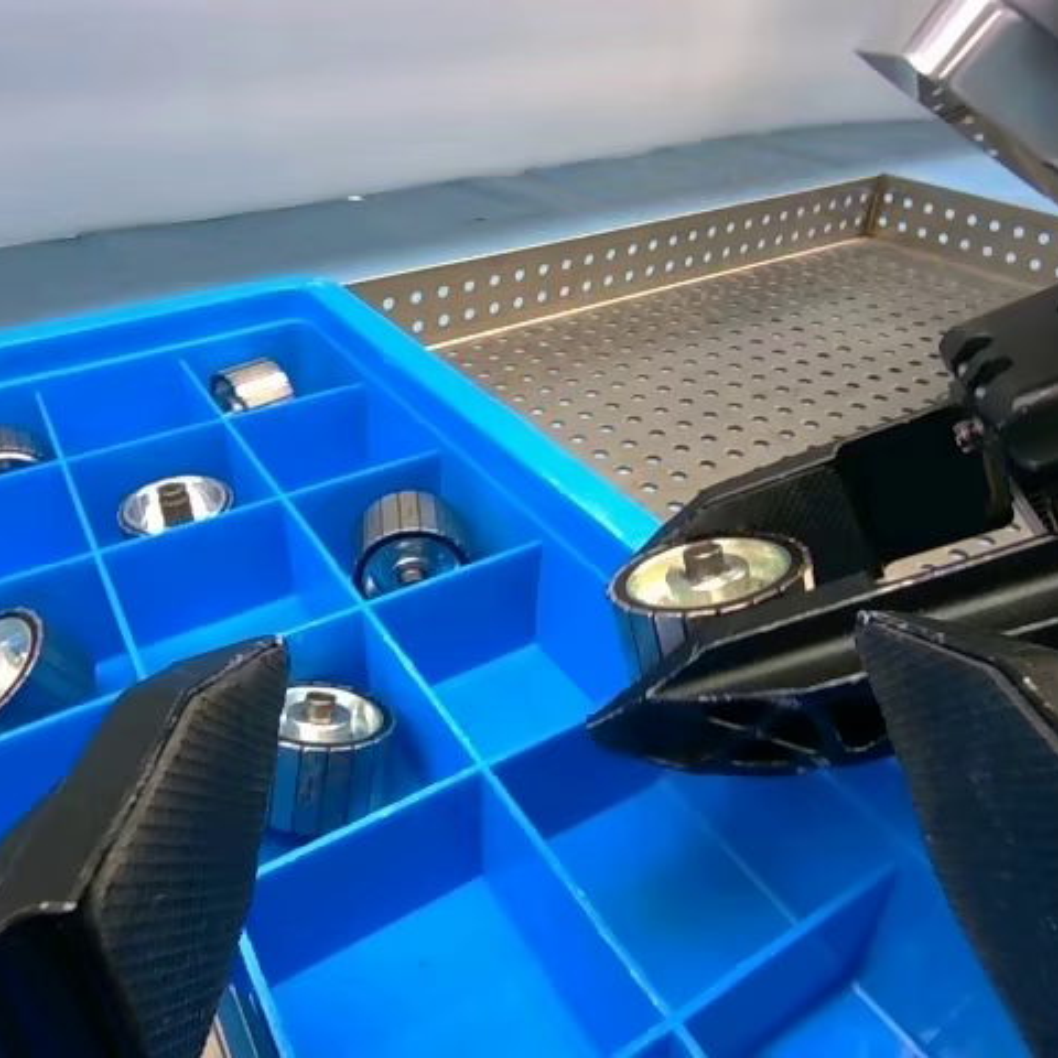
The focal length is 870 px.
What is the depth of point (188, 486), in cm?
26.1
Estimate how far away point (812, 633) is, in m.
0.119
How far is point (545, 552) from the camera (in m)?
0.223
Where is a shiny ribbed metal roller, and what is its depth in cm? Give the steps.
Position in the image: (677, 585)
Endpoints: (620, 624), (789, 538)
Size in pixels = sqrt((789 - 620)^2 + (624 - 538)^2) = 190 px
True size ≈ 3.3 cm
Depth = focal length * true size / size in pixels = 870 * 3.3 / 190 = 15.1 cm
